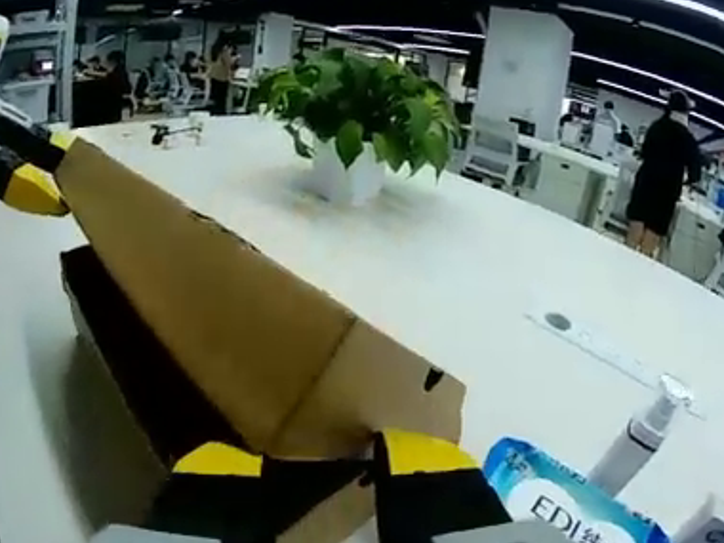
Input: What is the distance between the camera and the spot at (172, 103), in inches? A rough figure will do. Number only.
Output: 208
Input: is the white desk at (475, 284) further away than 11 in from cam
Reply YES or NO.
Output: YES.
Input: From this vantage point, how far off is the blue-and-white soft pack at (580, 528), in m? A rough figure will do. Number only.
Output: 0.18
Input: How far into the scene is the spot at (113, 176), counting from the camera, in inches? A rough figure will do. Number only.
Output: 7
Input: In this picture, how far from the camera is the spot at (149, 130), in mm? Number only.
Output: 1242
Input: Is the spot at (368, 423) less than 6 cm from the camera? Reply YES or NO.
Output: NO.
